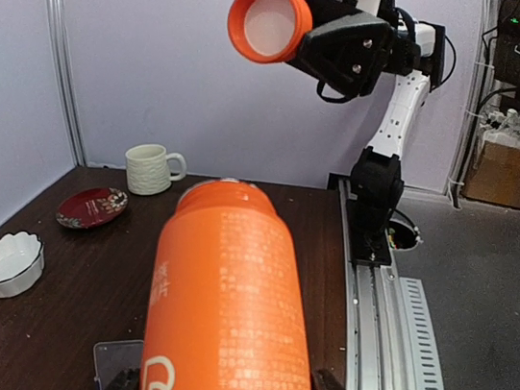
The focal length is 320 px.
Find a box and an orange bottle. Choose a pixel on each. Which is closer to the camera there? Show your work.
Box: pixel (493, 178), depth: about 59.3 cm
Orange bottle: pixel (226, 375), depth: about 6.9 cm
Compare the depths: 6.9 < 59.3
Answer: orange bottle
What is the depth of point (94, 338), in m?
0.384
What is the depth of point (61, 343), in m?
0.373
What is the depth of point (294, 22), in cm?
15.7
